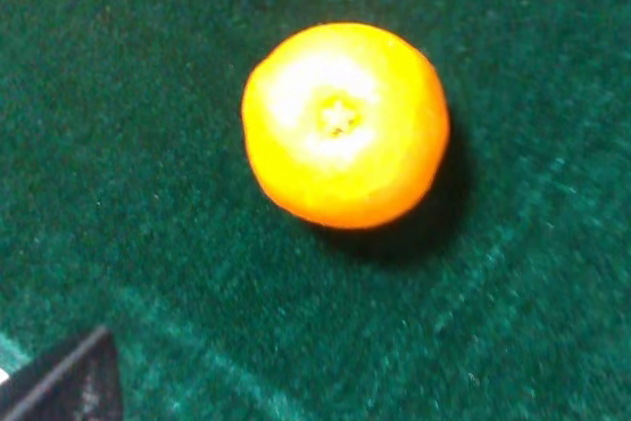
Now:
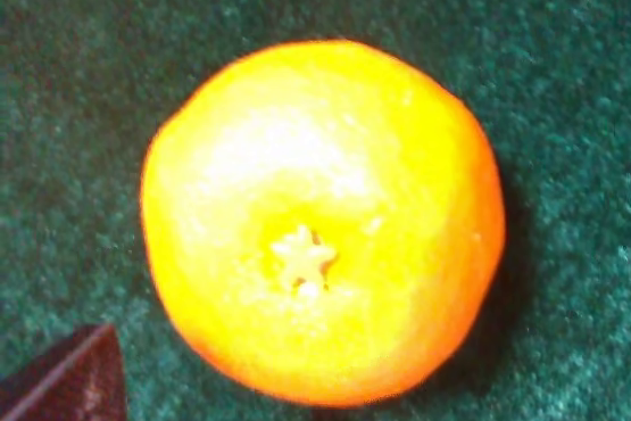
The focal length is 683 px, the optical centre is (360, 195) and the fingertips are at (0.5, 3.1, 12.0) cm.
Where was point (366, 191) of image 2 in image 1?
[373, 82]
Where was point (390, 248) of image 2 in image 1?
[386, 110]
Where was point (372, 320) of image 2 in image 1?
[377, 149]
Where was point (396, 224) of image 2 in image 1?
[388, 98]
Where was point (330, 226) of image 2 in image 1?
[354, 101]
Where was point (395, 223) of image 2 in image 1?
[388, 97]
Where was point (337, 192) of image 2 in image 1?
[357, 83]
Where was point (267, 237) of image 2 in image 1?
[320, 108]
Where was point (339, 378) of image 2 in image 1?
[358, 188]
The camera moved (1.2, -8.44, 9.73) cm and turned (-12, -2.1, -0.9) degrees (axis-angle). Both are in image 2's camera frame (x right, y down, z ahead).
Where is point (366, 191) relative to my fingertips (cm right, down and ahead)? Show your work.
Match in image 1: (373, 82)
Lens distortion: small
With the camera's turn undone = (373, 82) rotated by (12, 2.1, 0.9) degrees = (403, -72)
Shift in y = -72 − 191 = -263 px
Pixels from centre = -72 − 195 = -267 px
Depth = (focal length × move down − pixels from centre × move ahead) / shift = (683 × (-8.44) − (-267) × 9.73) / (-263) = (-5764.52 − (-2597.91)) / (-263) = -3166.61 / (-263) = 12.0 cm
Right of the camera = (x − centre x) × depth / focal length = (366 − 360) × 12.0 / 683 = 0.1 cm
Down from the camera = (y − centre y) × depth / focal length = (191 − 195) × 12.0 / 683 = -0.1 cm
From the fingertips = (right, down, depth) − fingertips = (0.1, -0.1, 12.0) − (0.5, 3.1, 12.0) = (-0.4, -3.2, 0.0) cm
Would closing now pinch that exact spot? no
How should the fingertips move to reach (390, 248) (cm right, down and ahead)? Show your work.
Match in image 1: (386, 110)
Lens distortion: small
With the camera's turn undone = (386, 110) rotated by (12, 2.1, 0.9) degrees = (416, -41)
Shift in y = -41 − 248 = -289 px
Pixels from centre = -41 − 195 = -236 px
Depth = (focal length × move down − pixels from centre × move ahead) / shift = (683 × (-8.44) − (-236) × 9.73) / (-289) = (-5764.52 − (-2296.28)) / (-289) = -3468.24 / (-289) = 12.0 cm
Right of the camera = (x − centre x) × depth / focal length = (390 − 360) × 12.0 / 683 = 0.5 cm
Down from the camera = (y − centre y) × depth / focal length = (248 − 195) × 12.0 / 683 = 0.9 cm
From the fingertips = (right, down, depth) − fingertips = (0.5, 0.9, 12.0) − (0.5, 3.1, 12.0) = (0.0, -2.2, 0.0) cm
Would closing now pinch that exact spot? no
